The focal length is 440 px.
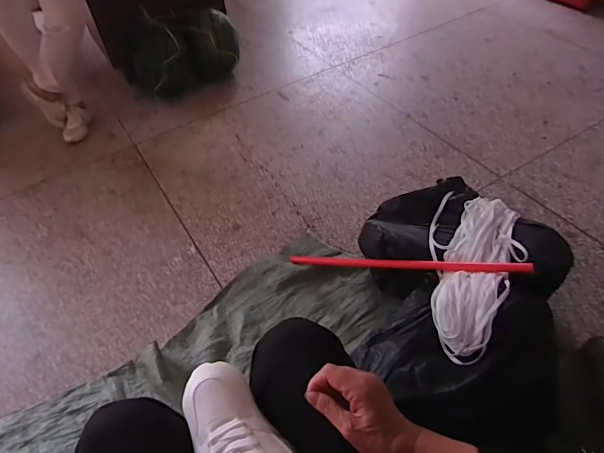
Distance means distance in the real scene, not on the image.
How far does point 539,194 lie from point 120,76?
182.6 cm

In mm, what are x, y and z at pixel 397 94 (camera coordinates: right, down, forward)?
(409, -564, 1876)

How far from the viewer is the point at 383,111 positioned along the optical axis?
5.930ft

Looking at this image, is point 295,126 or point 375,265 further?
point 295,126

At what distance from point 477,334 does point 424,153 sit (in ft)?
2.93

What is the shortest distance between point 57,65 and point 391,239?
1323 mm

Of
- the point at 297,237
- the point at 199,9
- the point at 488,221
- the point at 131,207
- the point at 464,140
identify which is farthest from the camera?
the point at 199,9

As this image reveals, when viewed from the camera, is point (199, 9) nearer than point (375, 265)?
No

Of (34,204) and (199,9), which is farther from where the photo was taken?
(199,9)

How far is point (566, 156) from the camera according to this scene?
61.25 inches

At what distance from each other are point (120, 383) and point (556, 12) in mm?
2683

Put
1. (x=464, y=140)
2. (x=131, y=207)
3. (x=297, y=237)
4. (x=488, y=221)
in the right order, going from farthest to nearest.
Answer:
(x=464, y=140) > (x=131, y=207) > (x=297, y=237) > (x=488, y=221)

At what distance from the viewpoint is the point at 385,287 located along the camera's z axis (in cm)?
112.3

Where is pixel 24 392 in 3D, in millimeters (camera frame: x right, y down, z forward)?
(-668, 400, 1055)

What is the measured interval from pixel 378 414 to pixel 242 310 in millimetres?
733

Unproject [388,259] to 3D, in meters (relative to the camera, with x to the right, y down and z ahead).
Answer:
(0.219, 0.083, 1.104)

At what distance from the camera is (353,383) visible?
1.589ft

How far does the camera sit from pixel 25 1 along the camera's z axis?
145.7 cm

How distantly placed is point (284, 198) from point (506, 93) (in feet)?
3.52

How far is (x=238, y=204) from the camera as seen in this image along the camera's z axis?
144.3cm

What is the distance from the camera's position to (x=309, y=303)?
1.17 meters

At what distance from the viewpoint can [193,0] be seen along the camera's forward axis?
1.96 meters

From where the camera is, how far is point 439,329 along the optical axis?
34.21 inches
